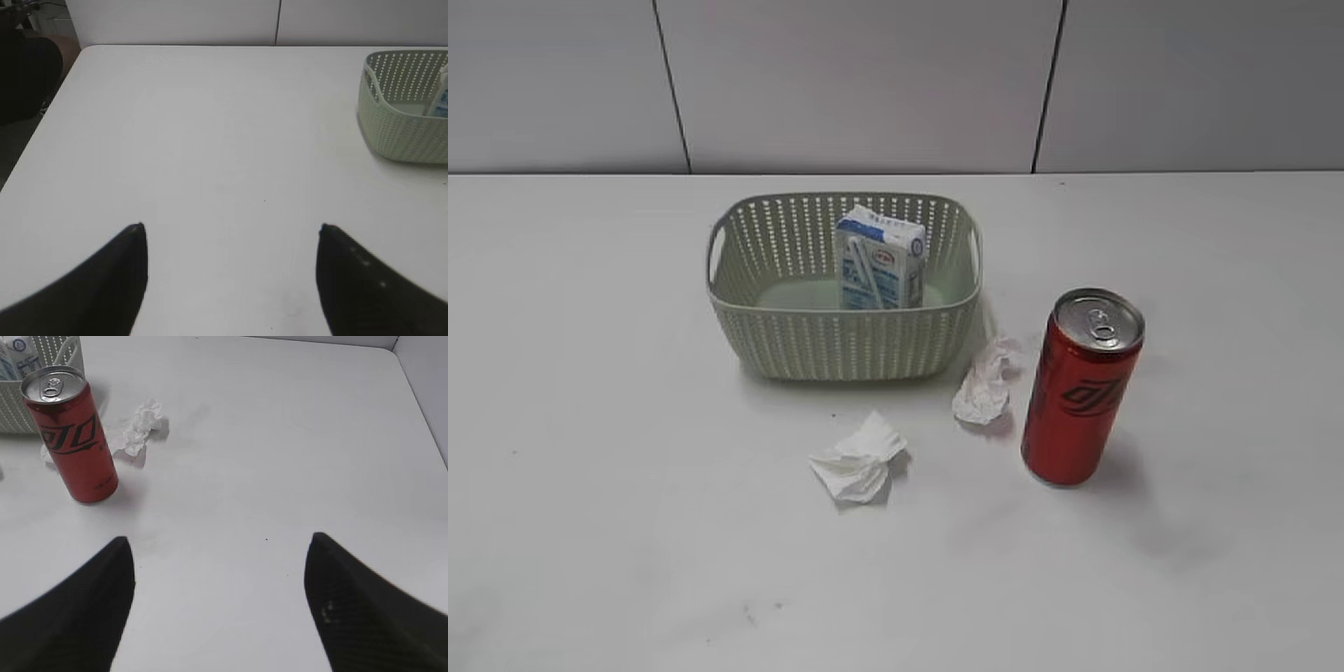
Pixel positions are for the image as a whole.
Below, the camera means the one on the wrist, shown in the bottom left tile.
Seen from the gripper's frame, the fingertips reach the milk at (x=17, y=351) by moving 0.229 m to the left, 0.055 m up and 0.337 m forward.
